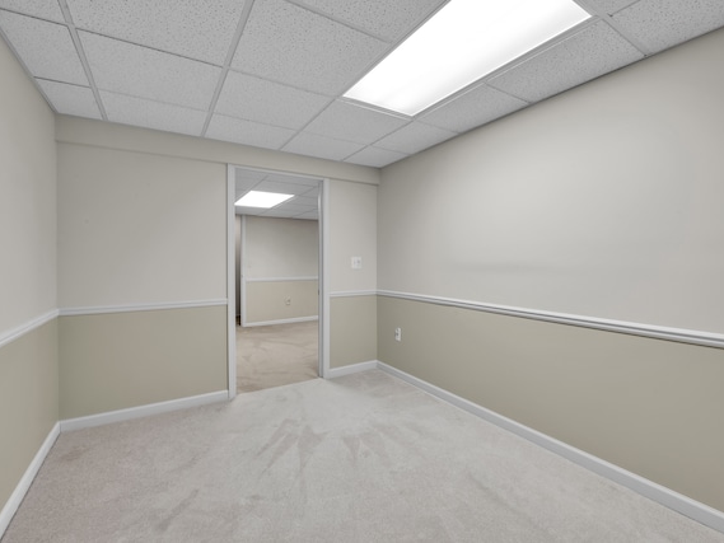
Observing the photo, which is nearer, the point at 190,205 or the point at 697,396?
the point at 697,396

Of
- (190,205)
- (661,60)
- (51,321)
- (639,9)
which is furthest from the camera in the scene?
(190,205)

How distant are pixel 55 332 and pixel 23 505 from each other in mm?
1186

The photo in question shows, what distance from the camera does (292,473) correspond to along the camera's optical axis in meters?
2.06

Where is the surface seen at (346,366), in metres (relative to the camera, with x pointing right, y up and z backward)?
(-0.17, -1.11, -3.89)

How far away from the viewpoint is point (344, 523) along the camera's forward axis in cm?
167

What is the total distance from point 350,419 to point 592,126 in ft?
8.86

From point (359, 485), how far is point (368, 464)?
20cm

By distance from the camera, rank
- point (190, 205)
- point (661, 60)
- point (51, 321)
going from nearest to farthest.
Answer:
1. point (661, 60)
2. point (51, 321)
3. point (190, 205)

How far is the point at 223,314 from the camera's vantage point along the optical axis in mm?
3238

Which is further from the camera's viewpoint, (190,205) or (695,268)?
(190,205)

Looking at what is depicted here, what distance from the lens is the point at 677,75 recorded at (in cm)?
168

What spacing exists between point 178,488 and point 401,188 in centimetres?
312

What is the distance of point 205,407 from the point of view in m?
3.06

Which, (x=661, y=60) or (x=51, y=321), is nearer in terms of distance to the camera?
(x=661, y=60)

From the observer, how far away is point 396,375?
3.74 m

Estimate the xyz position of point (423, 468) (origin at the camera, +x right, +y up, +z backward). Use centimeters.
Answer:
(38, -123, -207)

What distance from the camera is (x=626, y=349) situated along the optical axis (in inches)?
73.6

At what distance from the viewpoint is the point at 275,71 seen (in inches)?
77.4

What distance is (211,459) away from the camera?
2234mm

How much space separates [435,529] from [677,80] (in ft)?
8.47

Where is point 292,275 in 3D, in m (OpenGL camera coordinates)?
(-1.51, -0.08, -7.36)

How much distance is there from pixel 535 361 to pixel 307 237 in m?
5.92
